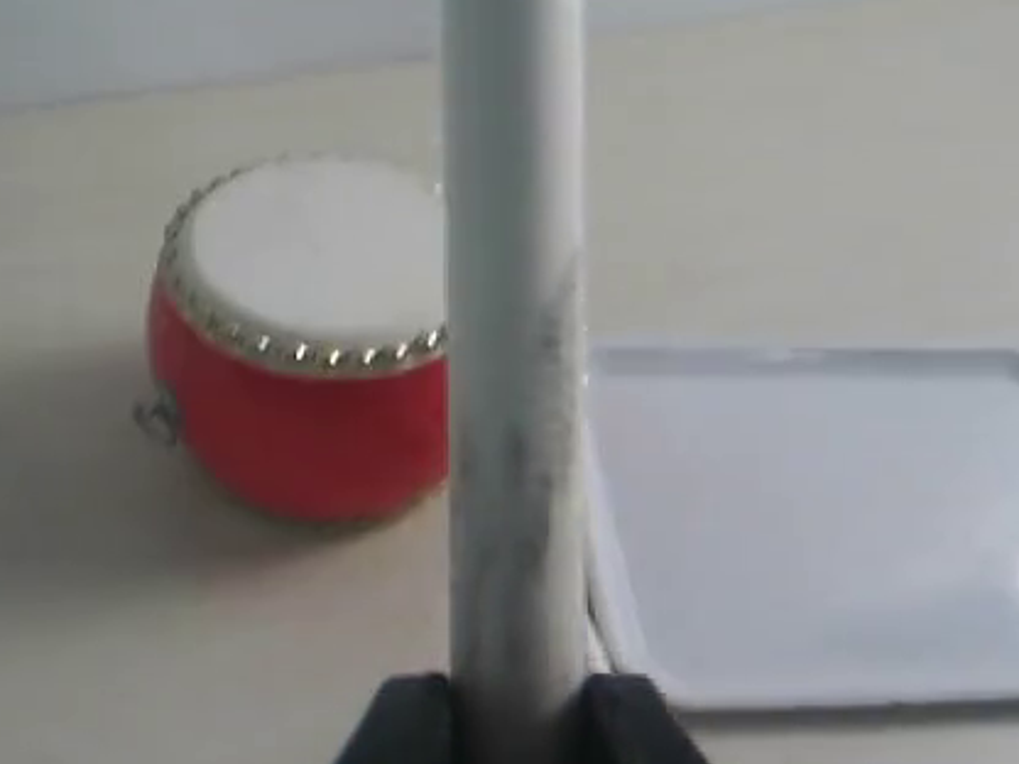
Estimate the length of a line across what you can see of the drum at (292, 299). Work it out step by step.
Actual size ≈ 13.6 cm
Edge pixels: (292, 160), (292, 517)
Size in the image = 517 − 160 = 357 px
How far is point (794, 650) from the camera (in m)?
0.46
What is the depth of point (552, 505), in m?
0.10
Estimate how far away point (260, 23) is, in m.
0.66
